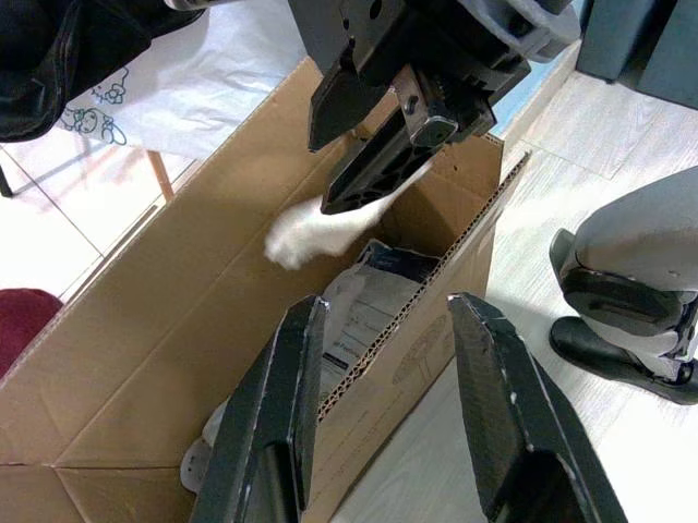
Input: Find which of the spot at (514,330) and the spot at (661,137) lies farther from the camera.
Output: spot at (661,137)
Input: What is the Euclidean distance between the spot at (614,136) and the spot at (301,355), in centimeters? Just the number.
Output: 84.1
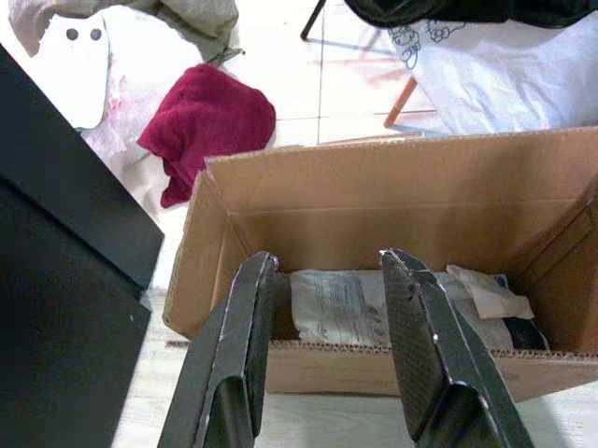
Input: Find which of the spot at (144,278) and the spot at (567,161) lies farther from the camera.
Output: spot at (144,278)
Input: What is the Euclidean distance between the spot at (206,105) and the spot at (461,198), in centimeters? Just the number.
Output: 60.0
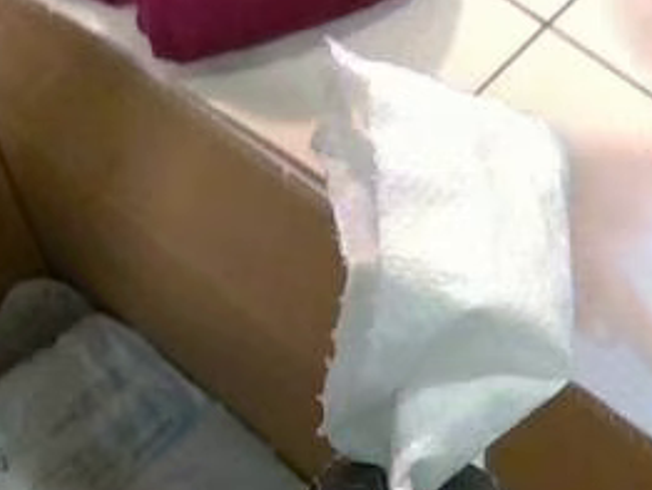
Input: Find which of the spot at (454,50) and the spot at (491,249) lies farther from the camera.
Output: spot at (454,50)
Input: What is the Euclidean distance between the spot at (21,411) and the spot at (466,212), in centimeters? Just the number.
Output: 48.3
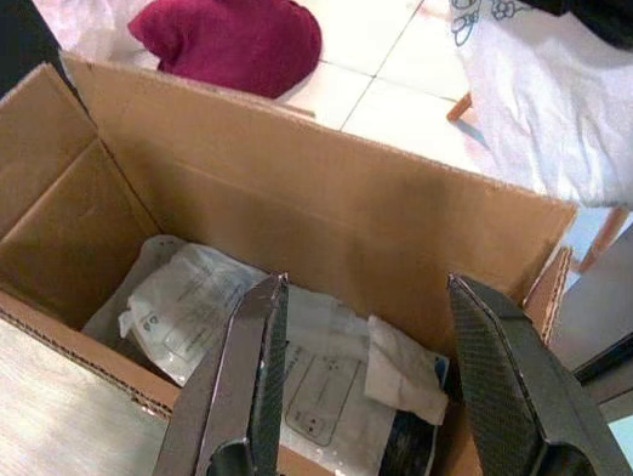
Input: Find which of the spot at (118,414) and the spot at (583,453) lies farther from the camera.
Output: spot at (118,414)
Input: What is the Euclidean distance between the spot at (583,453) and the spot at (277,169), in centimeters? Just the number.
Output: 33.7
